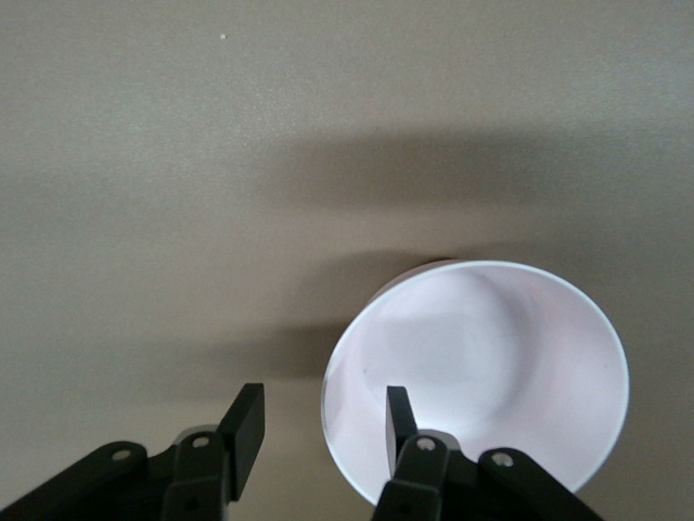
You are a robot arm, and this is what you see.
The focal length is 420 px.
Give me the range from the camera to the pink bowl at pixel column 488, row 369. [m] 0.204 m
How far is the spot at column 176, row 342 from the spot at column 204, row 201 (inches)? 2.8 in
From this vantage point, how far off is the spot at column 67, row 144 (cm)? 18.3 cm
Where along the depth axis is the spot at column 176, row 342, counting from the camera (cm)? 20.6 cm
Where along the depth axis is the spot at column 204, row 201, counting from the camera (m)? 0.189 m
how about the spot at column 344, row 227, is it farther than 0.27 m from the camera no
